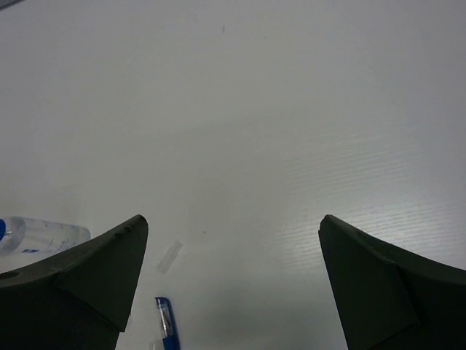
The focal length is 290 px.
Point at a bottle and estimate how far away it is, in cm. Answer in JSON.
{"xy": [23, 235], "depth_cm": 25.0}
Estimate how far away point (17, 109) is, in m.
0.42
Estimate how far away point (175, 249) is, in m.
0.28
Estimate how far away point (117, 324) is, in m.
0.11
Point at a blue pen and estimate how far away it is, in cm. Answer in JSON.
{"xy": [170, 339], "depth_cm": 25.3}
